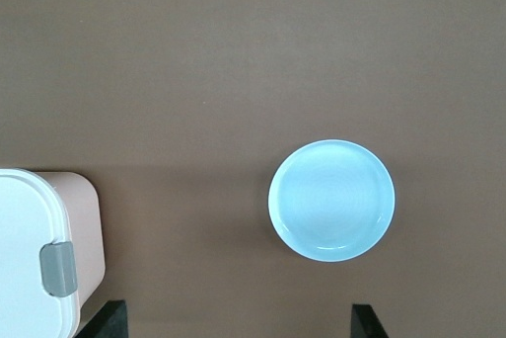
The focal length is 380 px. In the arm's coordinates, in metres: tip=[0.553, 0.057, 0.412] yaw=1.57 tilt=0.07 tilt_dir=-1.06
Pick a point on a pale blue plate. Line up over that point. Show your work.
Pale blue plate: at (331, 191)
Where the gripper would land: (274, 171)
Offset right in the picture ≈ 0.085 m
Offset up in the picture ≈ -0.030 m
Picture right, in the arm's axes = (cos(yaw), sin(yaw)) = (cos(1.57), sin(1.57)) = (0.001, 1.000)
Picture up, in the arm's axes = (-sin(yaw), cos(yaw)) = (-1.000, 0.001)
Move = offset right × picture right + offset up × picture up = 0.085 × (0.001, 1.000) + (-0.030) × (-1.000, 0.001) = (0.030, 0.085) m
New position = tip + move = (0.553, 0.057) + (0.030, 0.085) = (0.583, 0.142) m
Distance to move = √(0.030² + 0.085²) = 0.090 m
Lined up before moving (within 0.02 m)? 0.090 ≥ 0.02, so no
